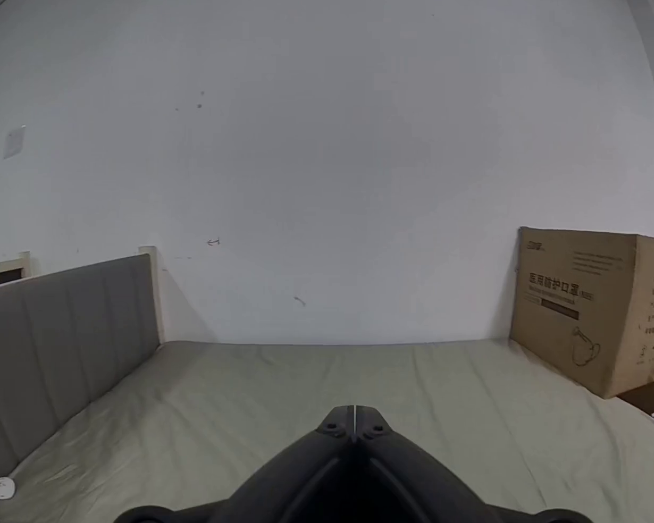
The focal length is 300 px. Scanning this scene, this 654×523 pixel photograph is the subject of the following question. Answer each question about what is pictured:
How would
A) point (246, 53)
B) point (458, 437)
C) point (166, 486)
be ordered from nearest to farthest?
point (166, 486) < point (458, 437) < point (246, 53)

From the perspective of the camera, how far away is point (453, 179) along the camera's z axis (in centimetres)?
110.3

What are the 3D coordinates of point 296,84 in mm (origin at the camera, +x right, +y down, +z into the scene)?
(-130, -692, 1060)

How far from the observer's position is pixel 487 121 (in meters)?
1.070

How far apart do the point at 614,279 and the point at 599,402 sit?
367 mm

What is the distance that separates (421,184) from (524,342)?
31.09 inches

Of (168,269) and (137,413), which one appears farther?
(168,269)

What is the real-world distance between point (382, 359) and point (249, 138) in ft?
3.126

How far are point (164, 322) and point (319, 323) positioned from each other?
0.661 metres

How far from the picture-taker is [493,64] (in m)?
1.034

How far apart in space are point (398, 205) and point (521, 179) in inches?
22.84

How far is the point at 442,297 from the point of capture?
1.156m

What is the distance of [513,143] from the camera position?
1078 millimetres

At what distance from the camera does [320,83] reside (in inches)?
41.72

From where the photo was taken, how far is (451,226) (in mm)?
1124

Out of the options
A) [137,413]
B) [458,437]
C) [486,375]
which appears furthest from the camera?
[486,375]

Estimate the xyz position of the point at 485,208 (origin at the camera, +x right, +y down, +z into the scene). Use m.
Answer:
(0.643, -0.226, 1.116)

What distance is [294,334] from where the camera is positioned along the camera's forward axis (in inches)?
45.92

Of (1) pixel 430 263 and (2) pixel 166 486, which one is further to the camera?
(1) pixel 430 263

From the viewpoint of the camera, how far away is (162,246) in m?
1.123

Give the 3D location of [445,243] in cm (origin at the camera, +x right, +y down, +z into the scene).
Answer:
(46.5, -7.6, 113.2)

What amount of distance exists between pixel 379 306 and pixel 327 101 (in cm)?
82.8

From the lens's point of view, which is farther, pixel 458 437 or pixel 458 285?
pixel 458 285
